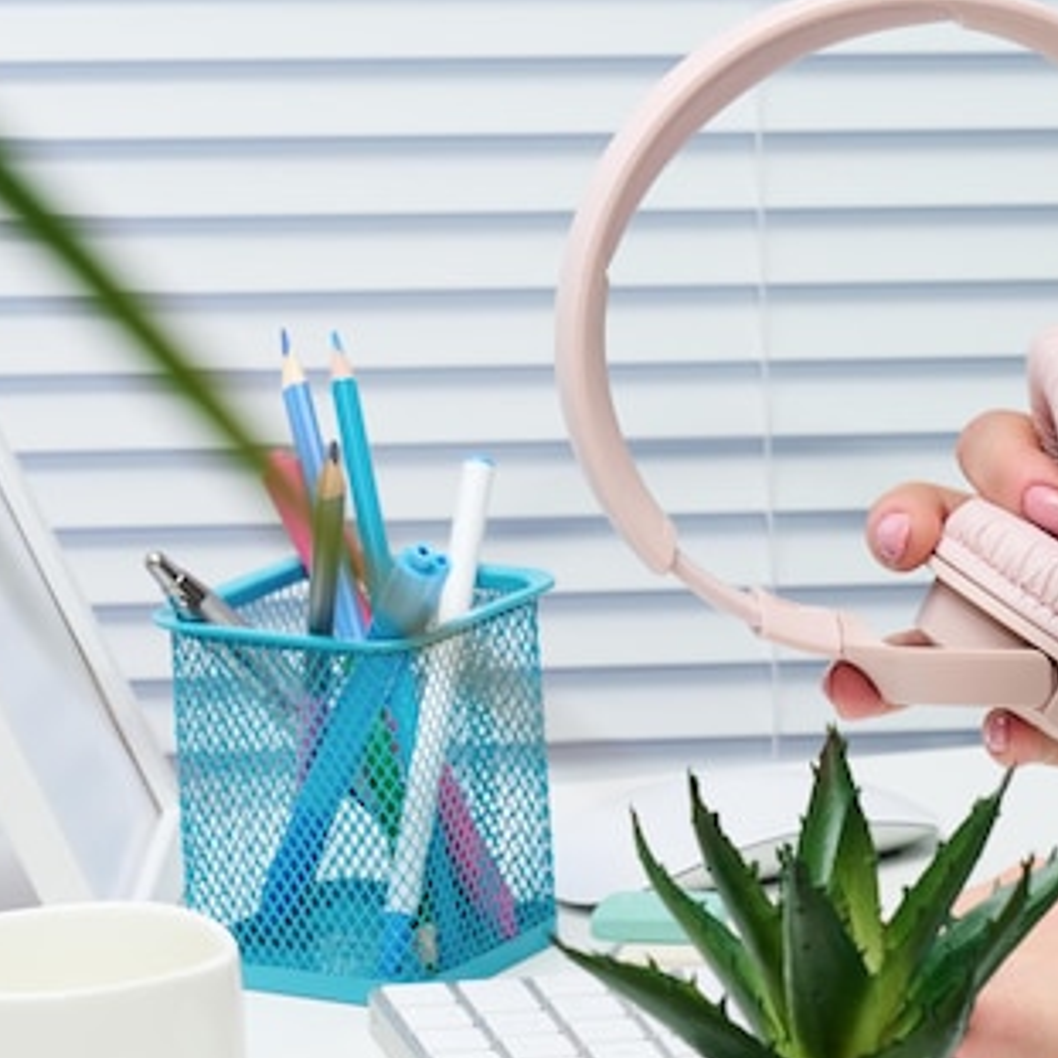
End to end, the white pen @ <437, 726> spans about 13 centimetres.
